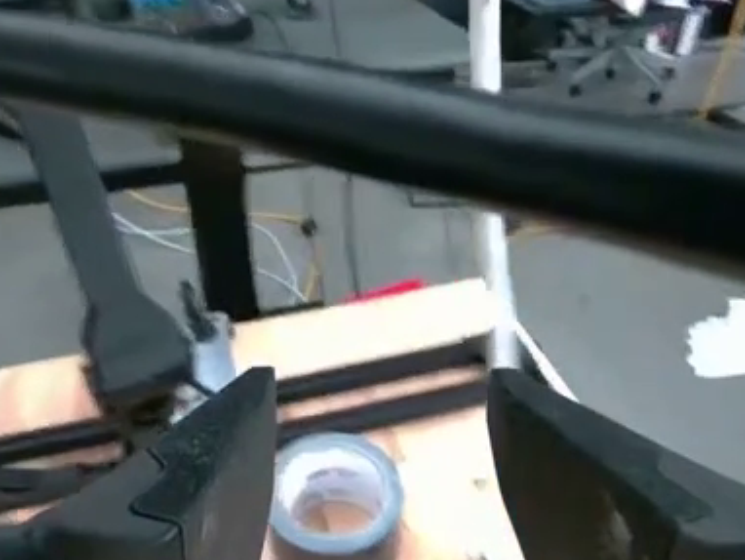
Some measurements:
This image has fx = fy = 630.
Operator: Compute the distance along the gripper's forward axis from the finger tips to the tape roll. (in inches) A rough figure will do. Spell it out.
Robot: Thirteen inches
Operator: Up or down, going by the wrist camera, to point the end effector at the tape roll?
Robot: Down
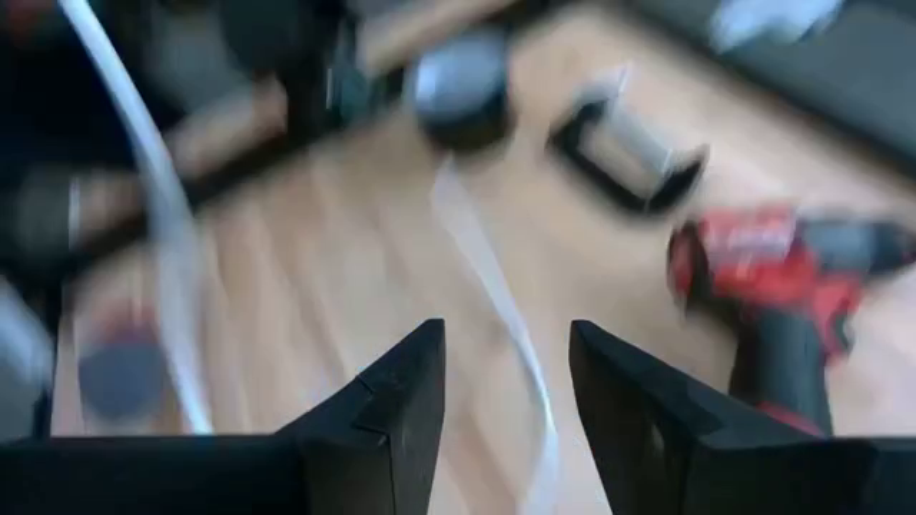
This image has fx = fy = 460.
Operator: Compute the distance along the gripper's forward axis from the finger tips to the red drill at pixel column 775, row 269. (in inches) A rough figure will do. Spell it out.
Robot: Seven inches
